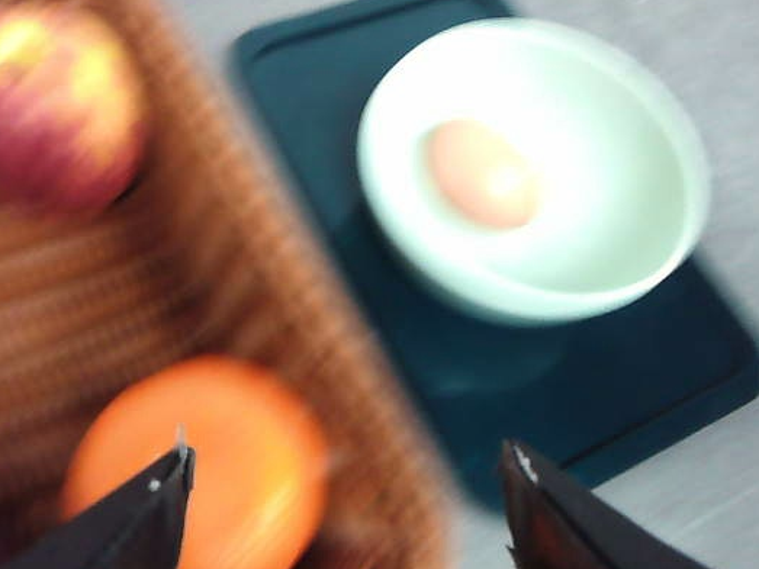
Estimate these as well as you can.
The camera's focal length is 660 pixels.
Input: If a robot sorting these two by position mixed up its rule and ordered them right-to-left instead of left-to-right, which comes first, the orange seen at (256, 508) or the egg seen at (478, 172)?
Output: The egg.
Input: Would light from a torch held at the orange seen at (256, 508) have to travel left or right across the picture to reach the apple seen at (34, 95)?
Output: Left.
Input: Which way would a fan aimed from the apple at the egg seen at (478, 172) push the air, right or left as seen by the camera?
Output: Right.
